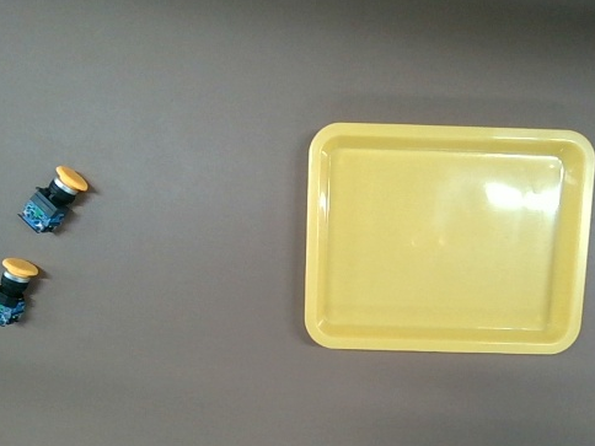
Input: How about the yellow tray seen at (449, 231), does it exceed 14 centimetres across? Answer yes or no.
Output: yes
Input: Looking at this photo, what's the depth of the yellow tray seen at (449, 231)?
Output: Its depth is about 58.5 centimetres.
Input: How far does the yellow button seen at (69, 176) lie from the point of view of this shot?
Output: I'd say 55.6 centimetres.
